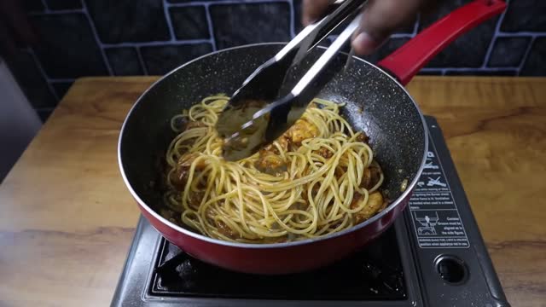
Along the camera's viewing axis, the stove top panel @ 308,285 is 21.0 inches out.
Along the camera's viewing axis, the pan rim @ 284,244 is 18.2 inches out.
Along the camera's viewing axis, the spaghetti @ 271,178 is 24.4 inches out.
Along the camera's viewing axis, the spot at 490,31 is 30.2 inches out.
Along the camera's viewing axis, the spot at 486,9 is 24.3 inches out.
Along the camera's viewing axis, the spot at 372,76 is 25.1 inches out.
